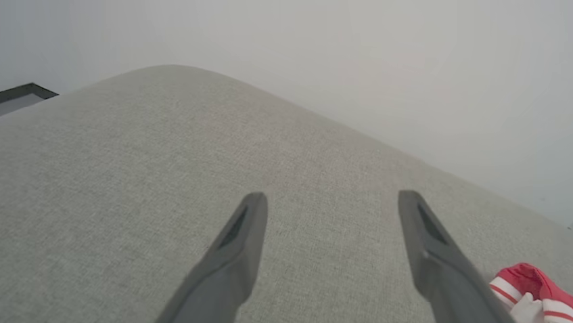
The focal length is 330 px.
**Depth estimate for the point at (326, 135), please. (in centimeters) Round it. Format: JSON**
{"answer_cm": 43}

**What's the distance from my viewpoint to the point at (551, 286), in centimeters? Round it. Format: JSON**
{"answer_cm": 23}

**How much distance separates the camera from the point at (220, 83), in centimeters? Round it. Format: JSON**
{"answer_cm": 50}

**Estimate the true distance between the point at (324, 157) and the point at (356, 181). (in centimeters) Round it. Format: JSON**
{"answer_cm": 5}

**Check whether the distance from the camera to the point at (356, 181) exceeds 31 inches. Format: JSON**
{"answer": false}

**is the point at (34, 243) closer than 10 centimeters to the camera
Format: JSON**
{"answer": false}

